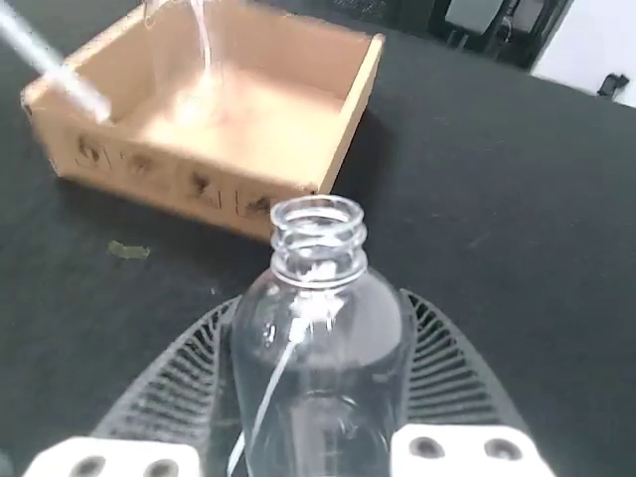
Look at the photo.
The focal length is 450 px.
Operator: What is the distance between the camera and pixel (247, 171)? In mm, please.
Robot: 205 mm
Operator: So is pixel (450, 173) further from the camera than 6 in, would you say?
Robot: yes
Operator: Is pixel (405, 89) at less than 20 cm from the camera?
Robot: no
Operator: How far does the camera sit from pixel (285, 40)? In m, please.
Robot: 0.306 m
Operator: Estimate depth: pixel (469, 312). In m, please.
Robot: 0.231 m
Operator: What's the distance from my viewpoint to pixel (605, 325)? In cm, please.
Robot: 23.5 cm
